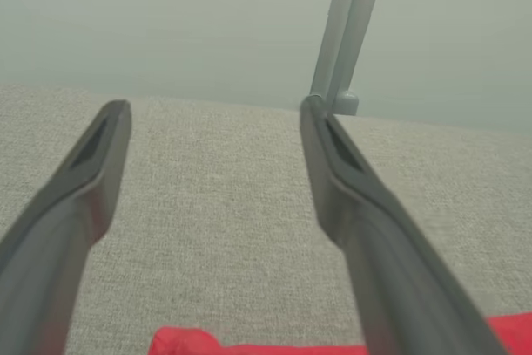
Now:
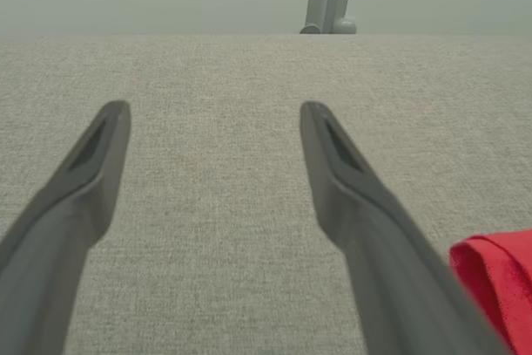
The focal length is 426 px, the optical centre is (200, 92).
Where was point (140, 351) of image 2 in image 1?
out of view
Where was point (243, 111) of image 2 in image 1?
[251, 195]
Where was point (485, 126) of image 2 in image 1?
[482, 234]
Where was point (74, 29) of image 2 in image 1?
[85, 74]
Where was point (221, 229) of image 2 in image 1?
[225, 323]
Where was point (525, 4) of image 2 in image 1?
[523, 95]
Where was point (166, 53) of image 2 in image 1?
[179, 122]
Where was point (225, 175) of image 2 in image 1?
[231, 264]
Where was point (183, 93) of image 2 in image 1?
[194, 169]
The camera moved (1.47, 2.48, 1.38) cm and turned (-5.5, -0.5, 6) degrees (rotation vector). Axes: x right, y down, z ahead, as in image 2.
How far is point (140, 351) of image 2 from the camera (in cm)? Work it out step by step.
Match in image 1: out of view, so can't triangulate
Estimated depth ≈ 15.7 cm
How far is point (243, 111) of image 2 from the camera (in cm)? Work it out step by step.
Match in image 1: (251, 195)
Lens distortion: small
Without the rotation = (251, 195) rotated by (5.5, 0.5, -6) degrees = (262, 147)
Parallax in y = 147 - 111 = 36 px
Pixels from centre = 147 - 92 = 55 px
Depth = (focal length · move down - pixels from centre · move ahead) / parallax = (426 · 2.48 - 55 · 1.38) / 36 = (1056.48 - 75.9) / 36 = 980.58 / 36 = 27.2 cm
